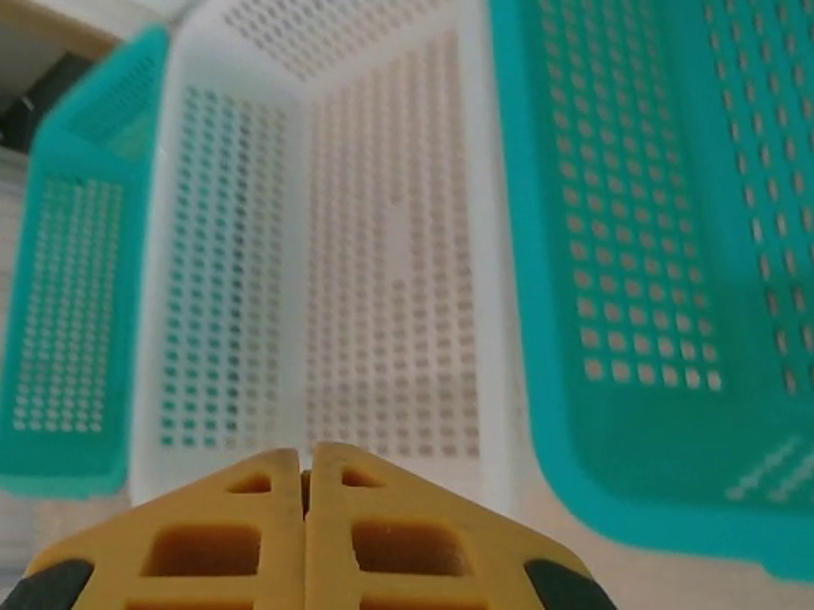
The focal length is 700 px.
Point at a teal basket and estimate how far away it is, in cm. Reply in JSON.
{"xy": [60, 431], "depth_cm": 63.8}
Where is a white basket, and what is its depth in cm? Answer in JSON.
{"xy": [328, 286], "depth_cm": 47.0}
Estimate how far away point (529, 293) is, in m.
0.24
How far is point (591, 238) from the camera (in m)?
0.26
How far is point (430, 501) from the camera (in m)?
0.07
